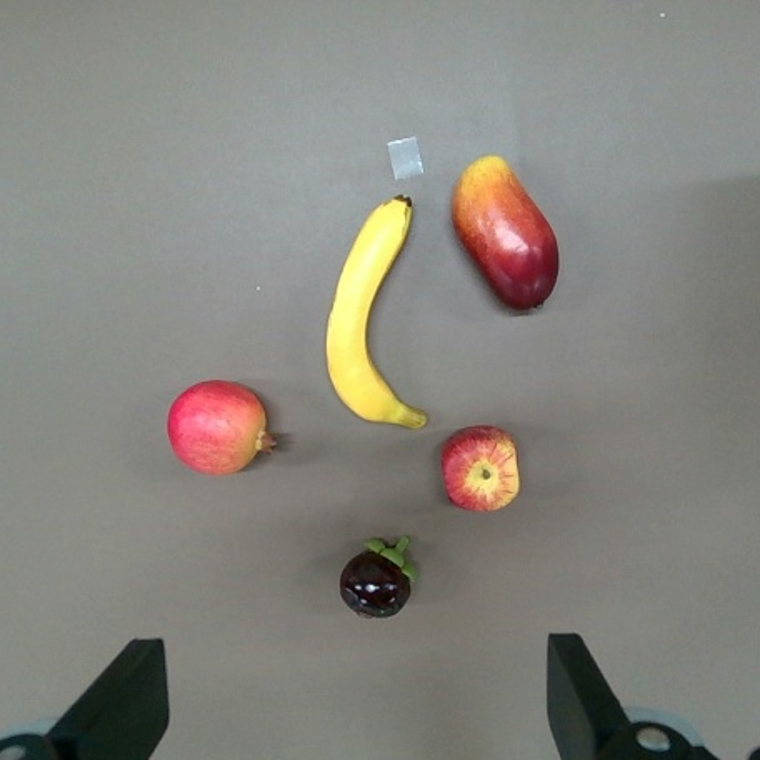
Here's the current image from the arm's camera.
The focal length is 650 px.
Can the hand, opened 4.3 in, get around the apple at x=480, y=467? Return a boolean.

true

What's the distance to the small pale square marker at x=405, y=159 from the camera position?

52.4 cm

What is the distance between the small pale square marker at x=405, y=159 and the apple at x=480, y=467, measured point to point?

25.7 cm

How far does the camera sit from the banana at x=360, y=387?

52.8 cm

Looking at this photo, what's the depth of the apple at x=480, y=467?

51.1 cm

